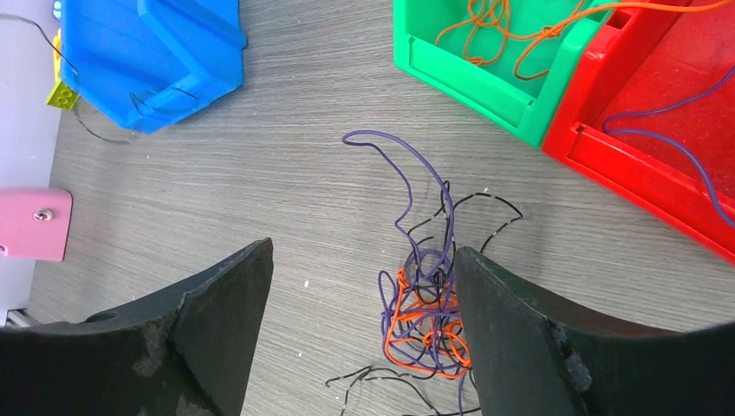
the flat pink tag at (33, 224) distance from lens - 0.544 metres
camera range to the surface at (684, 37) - 0.209 metres
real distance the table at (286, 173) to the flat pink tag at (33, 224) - 0.458 metres
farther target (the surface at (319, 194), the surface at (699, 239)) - The surface at (319, 194)
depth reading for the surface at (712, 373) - 0.042 metres
